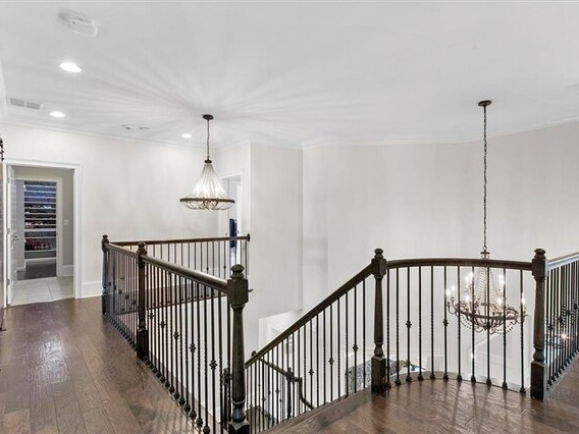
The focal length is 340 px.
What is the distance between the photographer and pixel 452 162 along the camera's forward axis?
598 centimetres

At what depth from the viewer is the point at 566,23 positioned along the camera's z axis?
2.49 m

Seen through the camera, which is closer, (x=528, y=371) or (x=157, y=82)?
(x=157, y=82)

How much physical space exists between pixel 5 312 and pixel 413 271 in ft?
20.6

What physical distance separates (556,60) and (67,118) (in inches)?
235

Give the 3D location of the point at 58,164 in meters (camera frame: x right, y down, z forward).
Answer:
(-3.57, -0.81, 5.38)

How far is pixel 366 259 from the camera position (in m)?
6.25

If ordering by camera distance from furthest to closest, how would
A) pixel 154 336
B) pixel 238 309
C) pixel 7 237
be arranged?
pixel 7 237, pixel 154 336, pixel 238 309

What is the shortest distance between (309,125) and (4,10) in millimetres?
3716

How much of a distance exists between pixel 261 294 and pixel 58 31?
4.78 meters

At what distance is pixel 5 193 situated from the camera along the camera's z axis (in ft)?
15.9

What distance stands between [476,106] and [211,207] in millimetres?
3890

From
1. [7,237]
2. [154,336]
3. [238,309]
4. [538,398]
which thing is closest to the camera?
[238,309]

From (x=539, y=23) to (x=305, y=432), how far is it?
10.9 feet

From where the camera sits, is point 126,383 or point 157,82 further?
point 157,82

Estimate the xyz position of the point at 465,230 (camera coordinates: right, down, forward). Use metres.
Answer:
(3.08, 0.24, 5.90)

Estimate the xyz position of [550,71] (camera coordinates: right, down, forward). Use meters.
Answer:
(2.57, -1.43, 3.28)

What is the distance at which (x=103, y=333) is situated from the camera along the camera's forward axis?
3901 millimetres

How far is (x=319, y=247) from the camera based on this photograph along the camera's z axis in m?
6.55

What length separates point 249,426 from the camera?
6.58 feet

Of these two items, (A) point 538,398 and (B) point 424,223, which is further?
(B) point 424,223

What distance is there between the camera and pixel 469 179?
5857 millimetres

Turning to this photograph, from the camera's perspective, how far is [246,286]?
1898 mm
